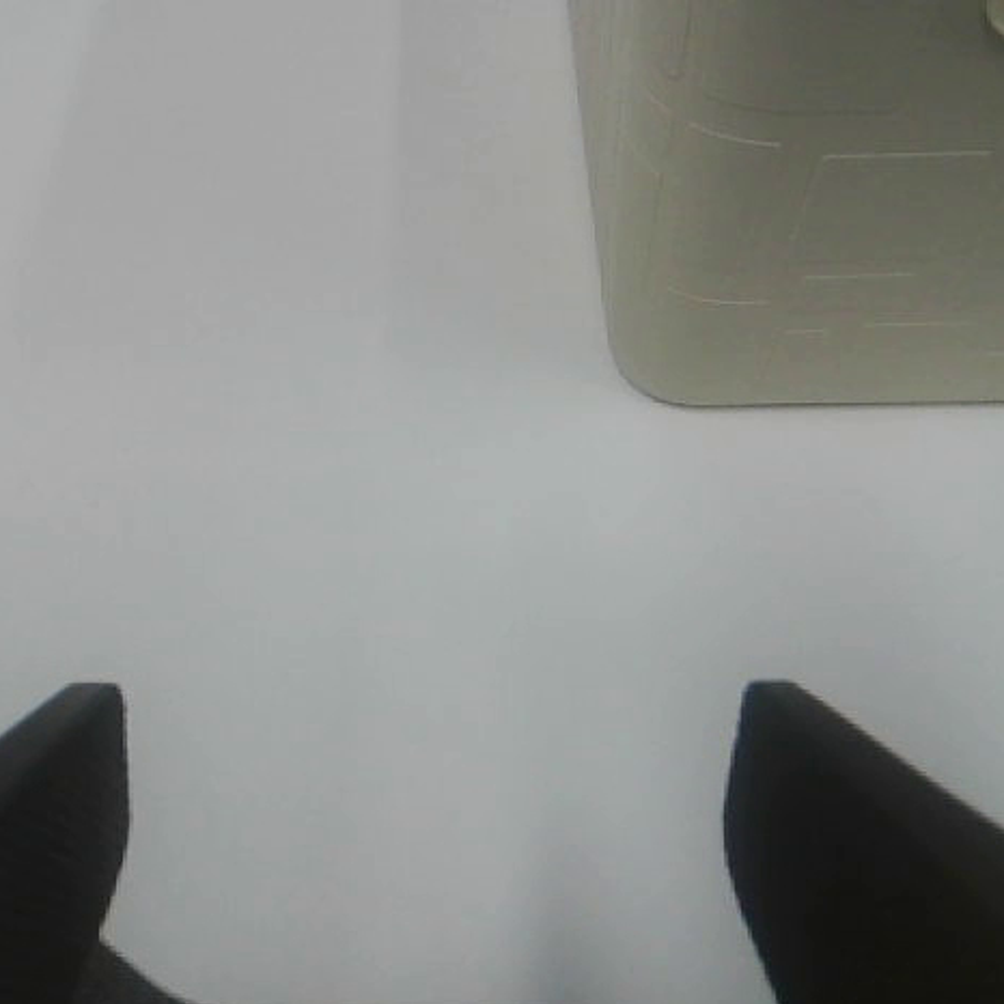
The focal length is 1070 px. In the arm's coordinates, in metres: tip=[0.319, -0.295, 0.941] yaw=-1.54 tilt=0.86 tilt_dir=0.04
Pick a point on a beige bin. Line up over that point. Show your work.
Beige bin: at (858, 216)
Where the gripper would land: (409, 950)
Gap right in the image ≈ 0.130 m
Gap up in the image ≈ 0.191 m
Image right, in the arm's axes = (cos(yaw), sin(yaw)) = (cos(-1.54), sin(-1.54)) = (0.031, -1.000)
Image up, in the arm's axes = (-sin(yaw), cos(yaw)) = (1.000, 0.031)
Move = gap right * image right + gap up * image up = 0.130 * (0.031, -1.000) + 0.191 * (1.000, 0.031) = (0.195, -0.124) m
Target = tip + move = (0.319, -0.295) + (0.195, -0.124) = (0.514, -0.419) m
Length of the move = sqrt(0.195^2 + (-0.124)^2) = 0.231 m
Already lined up (within 0.02 m)? 0.231 >= 0.02, so no
